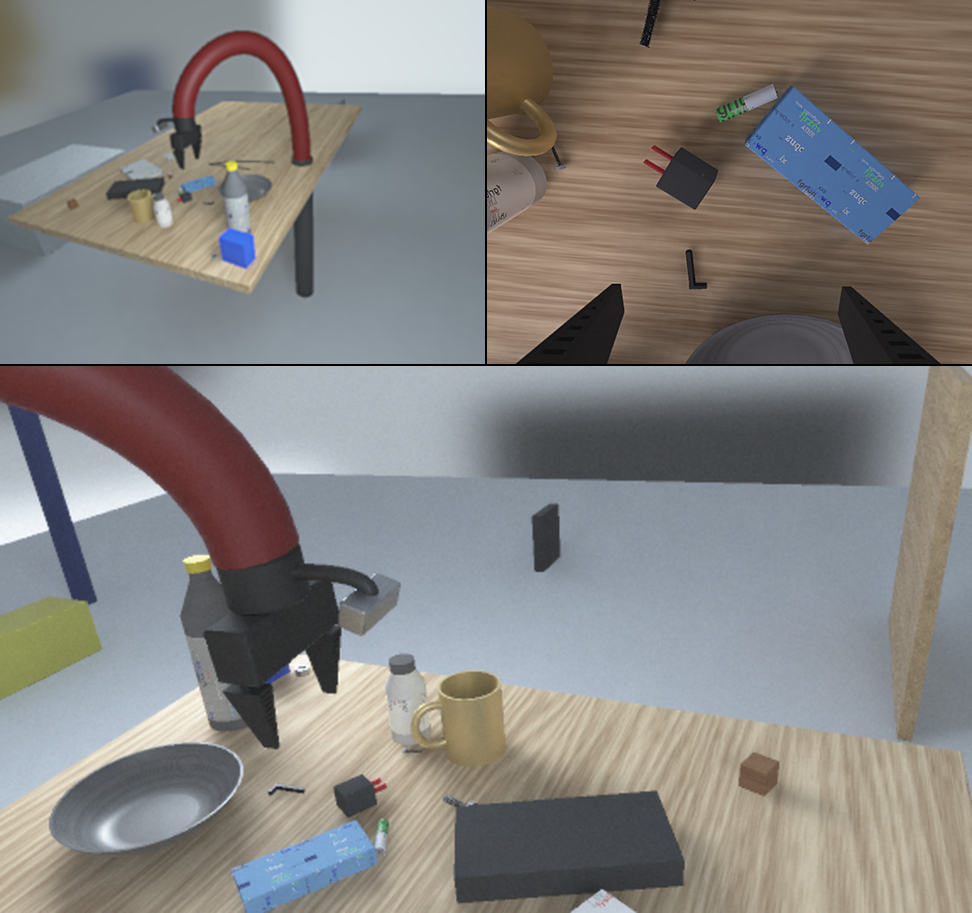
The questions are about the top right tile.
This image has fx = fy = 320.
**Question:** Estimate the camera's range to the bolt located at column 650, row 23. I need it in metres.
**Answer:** 0.209 metres.

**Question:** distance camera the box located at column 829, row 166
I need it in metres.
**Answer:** 0.225 metres.

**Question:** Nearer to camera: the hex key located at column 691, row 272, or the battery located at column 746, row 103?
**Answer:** The battery.

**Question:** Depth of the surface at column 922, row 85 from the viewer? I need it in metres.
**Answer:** 0.223 metres.

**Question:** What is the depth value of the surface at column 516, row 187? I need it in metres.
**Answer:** 0.229 metres.

